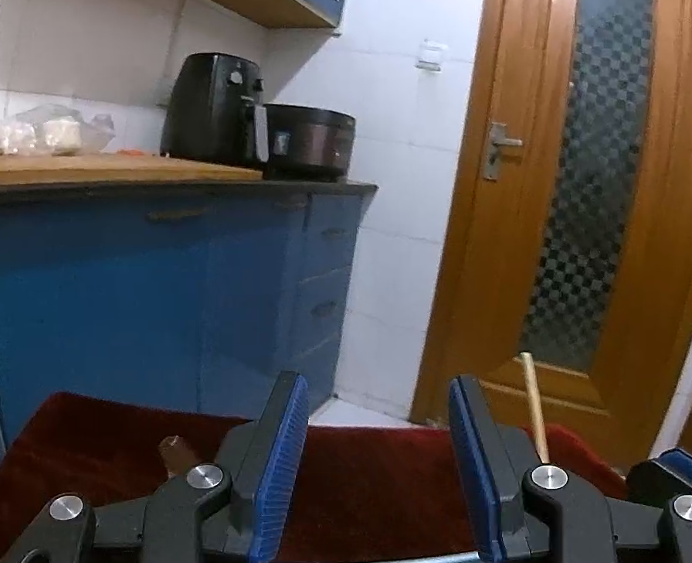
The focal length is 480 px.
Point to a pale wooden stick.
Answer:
(533,406)

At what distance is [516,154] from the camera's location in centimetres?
135.6

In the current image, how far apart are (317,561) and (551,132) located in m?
1.36

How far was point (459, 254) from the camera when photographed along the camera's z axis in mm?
1480

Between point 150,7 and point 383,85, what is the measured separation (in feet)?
2.59

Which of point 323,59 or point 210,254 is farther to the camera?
point 323,59

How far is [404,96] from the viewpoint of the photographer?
4.790 feet

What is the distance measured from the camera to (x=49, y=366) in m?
0.60

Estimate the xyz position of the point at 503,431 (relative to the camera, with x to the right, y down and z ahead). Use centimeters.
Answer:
(3.3, 3.2, 9.5)

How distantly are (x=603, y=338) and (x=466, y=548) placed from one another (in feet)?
4.09

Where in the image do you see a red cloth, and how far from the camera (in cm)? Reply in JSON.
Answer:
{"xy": [100, 452], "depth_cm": 35.3}

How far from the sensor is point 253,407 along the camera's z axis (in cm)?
120.9

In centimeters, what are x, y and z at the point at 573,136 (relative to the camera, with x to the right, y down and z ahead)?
(68.4, -43.7, 128.0)

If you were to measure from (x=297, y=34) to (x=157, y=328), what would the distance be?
1236 millimetres

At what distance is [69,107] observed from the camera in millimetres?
984

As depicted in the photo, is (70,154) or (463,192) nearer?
(70,154)

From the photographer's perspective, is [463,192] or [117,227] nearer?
[117,227]

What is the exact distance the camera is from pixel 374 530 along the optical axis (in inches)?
13.09

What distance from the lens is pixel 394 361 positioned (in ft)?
5.38
